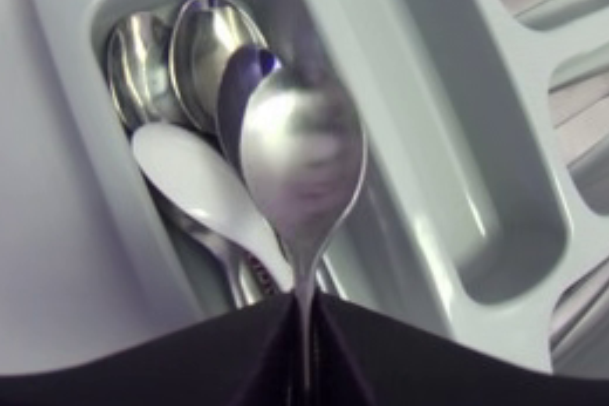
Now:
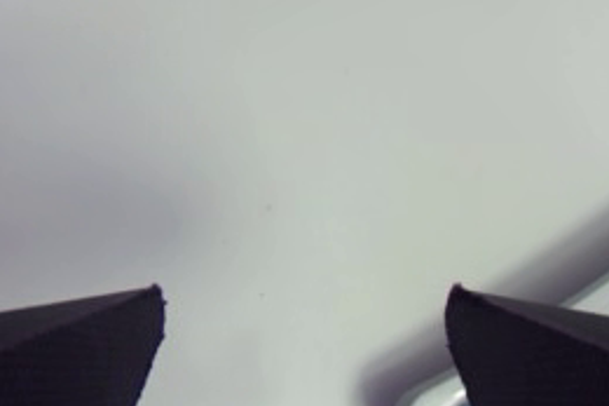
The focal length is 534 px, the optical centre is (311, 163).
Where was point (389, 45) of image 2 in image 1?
out of view
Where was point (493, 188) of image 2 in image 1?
out of view
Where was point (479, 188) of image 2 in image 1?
out of view
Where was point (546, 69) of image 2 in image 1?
out of view
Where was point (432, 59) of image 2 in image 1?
out of view
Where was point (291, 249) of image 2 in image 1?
out of view
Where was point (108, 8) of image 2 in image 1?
out of view
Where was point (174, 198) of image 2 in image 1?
out of view
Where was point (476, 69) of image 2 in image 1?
out of view
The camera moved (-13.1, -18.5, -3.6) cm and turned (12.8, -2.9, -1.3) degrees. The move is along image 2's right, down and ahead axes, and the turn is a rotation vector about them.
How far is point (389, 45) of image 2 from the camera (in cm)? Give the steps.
Match in image 1: out of view, so can't triangulate
Depth: about 27.8 cm
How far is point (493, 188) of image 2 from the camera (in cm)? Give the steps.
Match in image 1: out of view, so can't triangulate
Depth: about 26.7 cm
